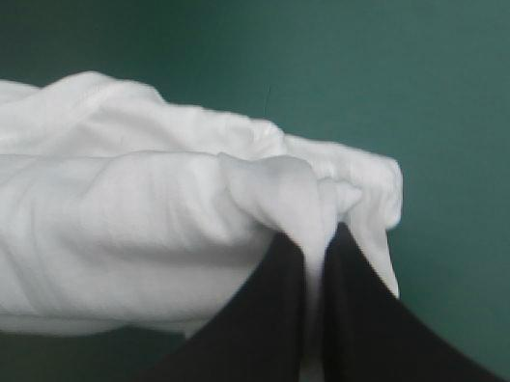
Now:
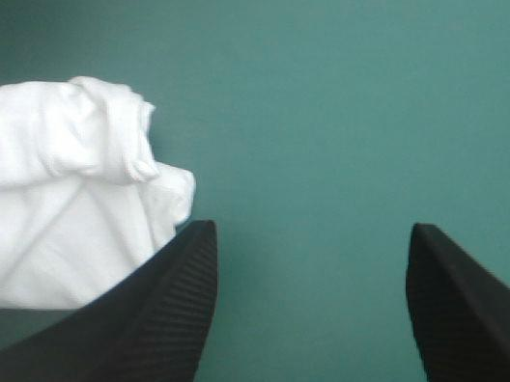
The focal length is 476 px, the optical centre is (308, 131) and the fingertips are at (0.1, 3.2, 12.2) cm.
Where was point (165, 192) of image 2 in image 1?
[372, 188]
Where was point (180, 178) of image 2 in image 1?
[386, 170]
